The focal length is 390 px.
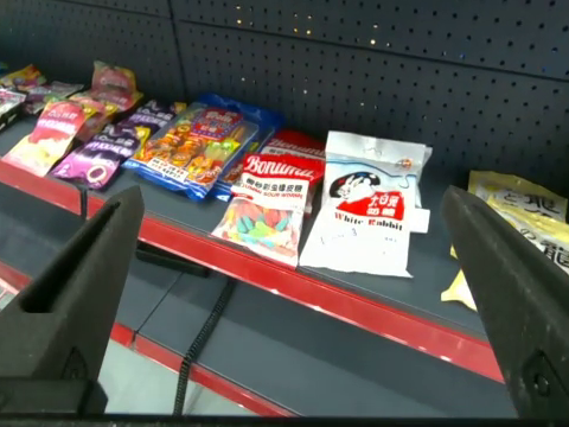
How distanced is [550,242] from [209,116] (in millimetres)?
548

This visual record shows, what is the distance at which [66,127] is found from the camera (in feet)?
2.23

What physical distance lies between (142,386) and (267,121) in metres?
0.66

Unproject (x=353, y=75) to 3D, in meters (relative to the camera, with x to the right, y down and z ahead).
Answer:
(0.109, -0.219, 0.622)

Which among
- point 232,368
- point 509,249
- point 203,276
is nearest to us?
point 509,249

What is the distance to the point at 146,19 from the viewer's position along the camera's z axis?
0.70 meters

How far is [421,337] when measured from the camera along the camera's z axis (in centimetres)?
47.4

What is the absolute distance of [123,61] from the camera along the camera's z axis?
793mm

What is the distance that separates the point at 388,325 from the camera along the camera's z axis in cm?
48.5

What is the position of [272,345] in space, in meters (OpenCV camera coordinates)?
(-0.028, 0.296, 0.871)

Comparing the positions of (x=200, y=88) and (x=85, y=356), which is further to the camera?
(x=200, y=88)

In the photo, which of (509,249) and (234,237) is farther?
(234,237)

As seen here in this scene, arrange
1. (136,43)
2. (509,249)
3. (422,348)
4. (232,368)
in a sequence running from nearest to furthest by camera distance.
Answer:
1. (509,249)
2. (422,348)
3. (136,43)
4. (232,368)

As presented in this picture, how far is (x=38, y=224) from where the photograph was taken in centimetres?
109.6

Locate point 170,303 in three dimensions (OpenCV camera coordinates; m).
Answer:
(-0.280, 0.219, 0.940)

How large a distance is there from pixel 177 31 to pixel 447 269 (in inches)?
23.51

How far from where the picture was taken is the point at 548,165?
60.4 cm

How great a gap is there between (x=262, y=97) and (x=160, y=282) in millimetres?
544

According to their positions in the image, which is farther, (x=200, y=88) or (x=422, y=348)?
(x=200, y=88)

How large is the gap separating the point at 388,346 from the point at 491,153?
46.8cm

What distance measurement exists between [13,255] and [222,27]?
85.5 centimetres

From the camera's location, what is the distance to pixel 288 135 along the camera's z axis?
0.71 metres

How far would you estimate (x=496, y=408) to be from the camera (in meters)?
0.79
